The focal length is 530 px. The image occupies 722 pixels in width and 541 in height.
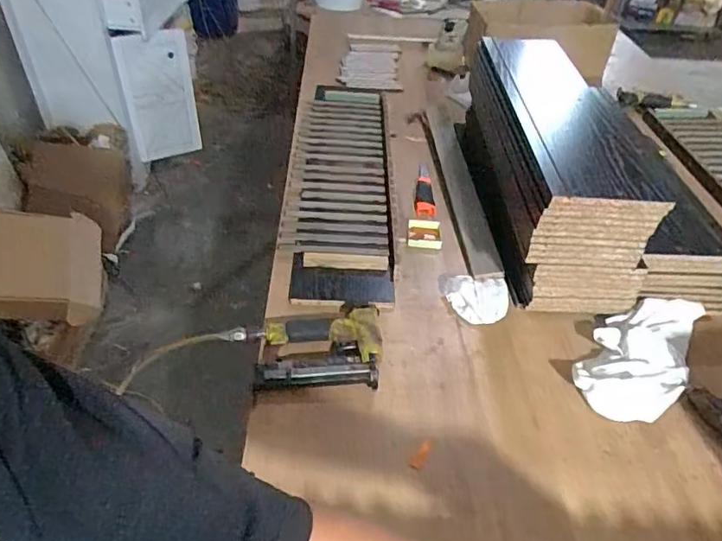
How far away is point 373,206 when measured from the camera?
1.105 metres

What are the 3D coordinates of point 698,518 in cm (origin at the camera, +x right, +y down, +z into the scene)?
(42.0, 30.9, 65.3)

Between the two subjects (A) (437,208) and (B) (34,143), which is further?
(B) (34,143)

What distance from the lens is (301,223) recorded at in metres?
1.051

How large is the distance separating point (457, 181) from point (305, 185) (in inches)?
14.35

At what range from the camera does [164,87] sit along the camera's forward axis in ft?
7.802

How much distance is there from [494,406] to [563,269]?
24.9cm

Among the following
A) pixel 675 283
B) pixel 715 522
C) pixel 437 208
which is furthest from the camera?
pixel 437 208

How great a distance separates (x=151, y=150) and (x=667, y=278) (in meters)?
2.336

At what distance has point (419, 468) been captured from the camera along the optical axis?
0.694m

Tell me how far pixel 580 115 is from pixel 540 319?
31.87 inches

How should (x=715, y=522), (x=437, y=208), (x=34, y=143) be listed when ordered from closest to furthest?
(x=715, y=522)
(x=437, y=208)
(x=34, y=143)

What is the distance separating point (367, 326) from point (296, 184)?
44.3 cm

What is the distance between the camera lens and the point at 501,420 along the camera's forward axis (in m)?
0.750

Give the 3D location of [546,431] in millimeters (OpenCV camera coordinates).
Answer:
(258, 224, 733)

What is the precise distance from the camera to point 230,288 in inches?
85.55

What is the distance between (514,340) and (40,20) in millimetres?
2286

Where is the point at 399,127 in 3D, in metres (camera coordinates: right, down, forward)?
(0.107, -0.391, 1.445)

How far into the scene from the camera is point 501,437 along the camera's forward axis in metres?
0.725

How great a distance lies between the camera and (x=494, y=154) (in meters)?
1.324

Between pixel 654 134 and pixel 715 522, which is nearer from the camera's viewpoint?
pixel 715 522

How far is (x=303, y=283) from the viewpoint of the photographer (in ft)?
3.011

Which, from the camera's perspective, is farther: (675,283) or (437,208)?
(437,208)
